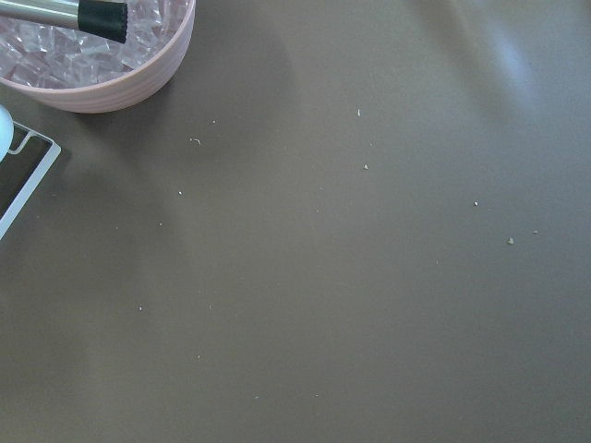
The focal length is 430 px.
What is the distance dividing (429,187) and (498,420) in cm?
21.8

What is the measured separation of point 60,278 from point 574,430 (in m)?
0.473

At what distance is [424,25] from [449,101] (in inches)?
3.77

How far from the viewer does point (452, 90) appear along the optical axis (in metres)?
0.455

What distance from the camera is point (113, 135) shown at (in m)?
0.416

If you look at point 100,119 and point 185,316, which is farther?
point 100,119

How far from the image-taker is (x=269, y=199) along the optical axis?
41.0 cm

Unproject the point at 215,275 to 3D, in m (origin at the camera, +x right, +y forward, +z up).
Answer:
(-0.073, 0.389, -0.047)

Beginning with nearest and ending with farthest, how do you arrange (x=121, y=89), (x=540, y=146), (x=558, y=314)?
(x=121, y=89) < (x=558, y=314) < (x=540, y=146)

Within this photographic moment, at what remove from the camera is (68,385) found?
357 mm

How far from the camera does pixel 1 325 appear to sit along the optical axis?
0.365m

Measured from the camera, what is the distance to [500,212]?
423 millimetres

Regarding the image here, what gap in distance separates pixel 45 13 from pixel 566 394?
1.793ft

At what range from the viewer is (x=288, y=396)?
14.45 inches

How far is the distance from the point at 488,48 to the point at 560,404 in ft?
1.204

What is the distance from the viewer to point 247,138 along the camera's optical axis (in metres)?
0.424

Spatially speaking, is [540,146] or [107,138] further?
[540,146]

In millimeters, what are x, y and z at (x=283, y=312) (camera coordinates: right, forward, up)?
(-11, 384, -79)

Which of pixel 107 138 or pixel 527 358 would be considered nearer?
pixel 527 358

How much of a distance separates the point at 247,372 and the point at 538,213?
0.319 metres

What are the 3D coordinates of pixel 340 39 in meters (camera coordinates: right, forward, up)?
(0.048, 0.461, 0.199)

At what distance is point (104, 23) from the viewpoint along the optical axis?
0.347 meters

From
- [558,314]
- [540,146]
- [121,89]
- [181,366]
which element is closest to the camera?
[121,89]
